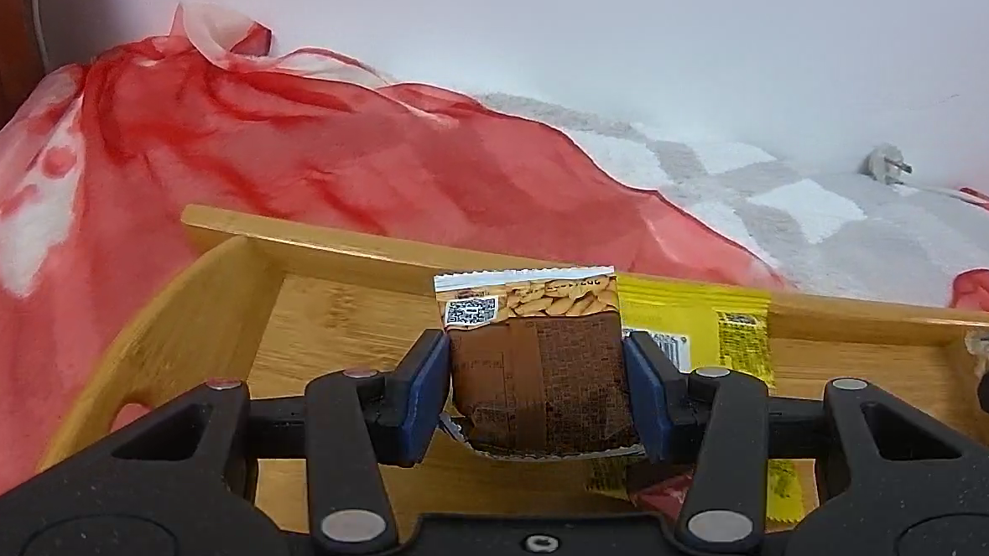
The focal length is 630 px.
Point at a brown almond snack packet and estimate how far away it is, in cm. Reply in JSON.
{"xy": [537, 340], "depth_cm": 13.2}
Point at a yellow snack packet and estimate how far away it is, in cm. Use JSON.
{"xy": [700, 324], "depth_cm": 20.8}
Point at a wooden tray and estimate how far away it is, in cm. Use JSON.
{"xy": [276, 306], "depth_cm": 20.5}
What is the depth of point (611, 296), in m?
0.135
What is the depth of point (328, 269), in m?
0.216
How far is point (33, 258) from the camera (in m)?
0.202
